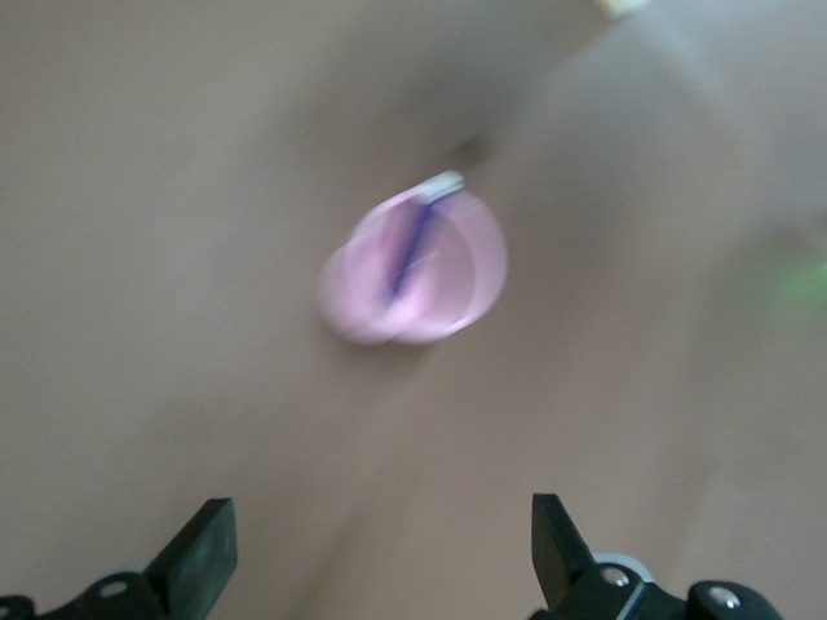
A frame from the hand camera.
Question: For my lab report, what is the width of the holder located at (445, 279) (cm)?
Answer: 11.7 cm

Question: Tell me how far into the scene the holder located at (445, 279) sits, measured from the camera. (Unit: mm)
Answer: 404 mm

